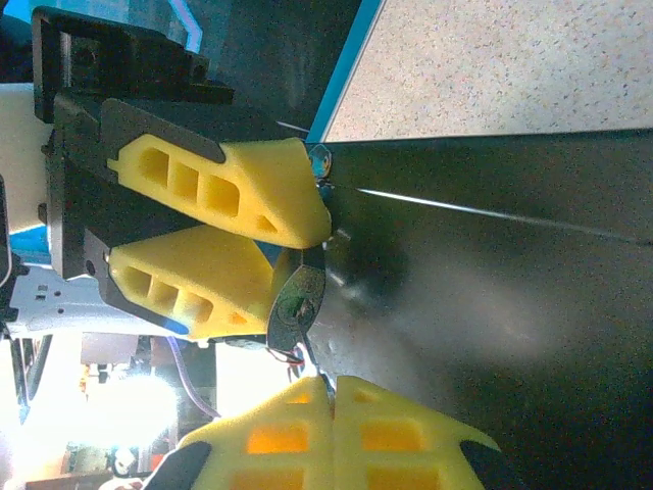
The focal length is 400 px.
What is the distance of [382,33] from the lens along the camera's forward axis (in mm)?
500

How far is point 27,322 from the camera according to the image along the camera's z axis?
1.260ft

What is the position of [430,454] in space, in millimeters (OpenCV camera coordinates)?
(15, 31, 60)

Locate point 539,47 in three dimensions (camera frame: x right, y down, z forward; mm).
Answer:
(153, -146, 287)

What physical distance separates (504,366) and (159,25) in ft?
2.080

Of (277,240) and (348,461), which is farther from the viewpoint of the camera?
(277,240)

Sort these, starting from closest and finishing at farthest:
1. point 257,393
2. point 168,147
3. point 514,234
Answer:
point 514,234
point 168,147
point 257,393

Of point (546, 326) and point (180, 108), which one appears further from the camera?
point (180, 108)

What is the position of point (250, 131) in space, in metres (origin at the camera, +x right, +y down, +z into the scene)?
(-0.024, -0.037, 0.126)

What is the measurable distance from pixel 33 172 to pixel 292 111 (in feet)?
1.904

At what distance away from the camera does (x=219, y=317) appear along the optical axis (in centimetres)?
13.5

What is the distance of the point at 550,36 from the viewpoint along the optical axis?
0.279 meters

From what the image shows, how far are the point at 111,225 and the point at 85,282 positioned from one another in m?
0.327

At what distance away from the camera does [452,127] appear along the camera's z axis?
361 mm

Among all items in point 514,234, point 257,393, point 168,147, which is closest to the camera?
point 514,234

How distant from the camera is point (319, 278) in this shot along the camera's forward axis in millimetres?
112

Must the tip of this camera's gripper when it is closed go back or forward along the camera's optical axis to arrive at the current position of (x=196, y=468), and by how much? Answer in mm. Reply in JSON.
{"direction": "back", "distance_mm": 35}

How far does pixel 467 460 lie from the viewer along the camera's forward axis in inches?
2.29

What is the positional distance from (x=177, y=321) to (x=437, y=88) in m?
0.347

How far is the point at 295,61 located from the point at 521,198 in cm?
62.4

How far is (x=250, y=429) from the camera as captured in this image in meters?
0.070

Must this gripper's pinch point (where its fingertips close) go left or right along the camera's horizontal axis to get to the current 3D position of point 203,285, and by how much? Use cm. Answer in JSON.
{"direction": "left", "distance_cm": 4.3}

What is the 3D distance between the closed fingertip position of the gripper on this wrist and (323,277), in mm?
33

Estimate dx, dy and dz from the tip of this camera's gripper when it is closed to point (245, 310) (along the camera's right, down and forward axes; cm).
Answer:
(-2.8, -1.4, 3.8)

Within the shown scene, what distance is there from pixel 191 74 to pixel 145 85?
23 mm

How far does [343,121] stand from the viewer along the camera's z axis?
1.865 ft
